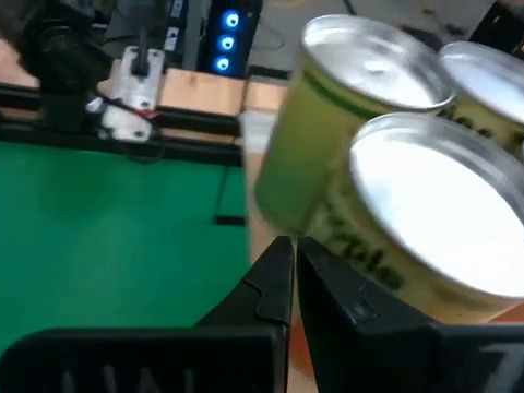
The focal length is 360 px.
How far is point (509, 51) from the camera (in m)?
2.657
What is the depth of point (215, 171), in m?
0.410
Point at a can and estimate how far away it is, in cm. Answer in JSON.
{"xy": [368, 74], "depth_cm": 13.0}
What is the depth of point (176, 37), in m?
1.478
